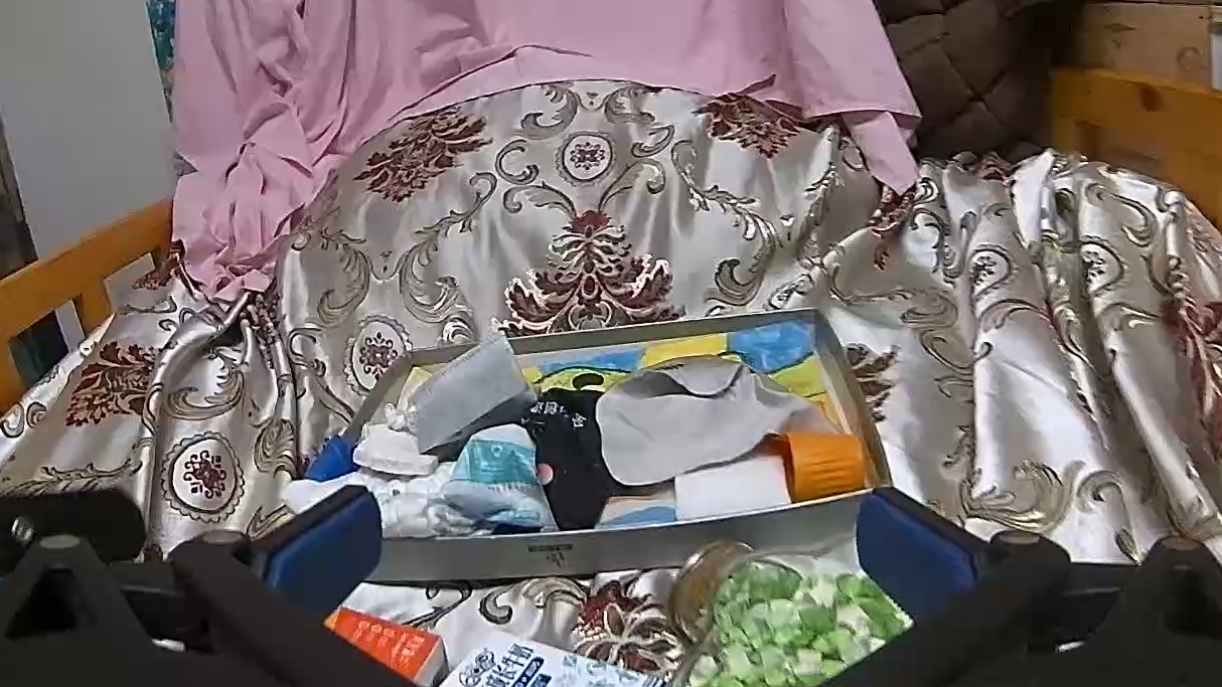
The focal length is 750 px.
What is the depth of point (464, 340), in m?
0.632
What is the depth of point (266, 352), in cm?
62.0
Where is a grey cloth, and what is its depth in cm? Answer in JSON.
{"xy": [693, 417], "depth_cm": 43.0}
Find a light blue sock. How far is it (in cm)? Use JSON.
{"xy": [495, 470], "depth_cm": 40.5}
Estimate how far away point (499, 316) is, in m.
0.656
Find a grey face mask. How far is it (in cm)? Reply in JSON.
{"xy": [476, 392], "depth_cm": 44.6}
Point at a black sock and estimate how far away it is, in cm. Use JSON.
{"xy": [570, 459], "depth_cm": 40.1}
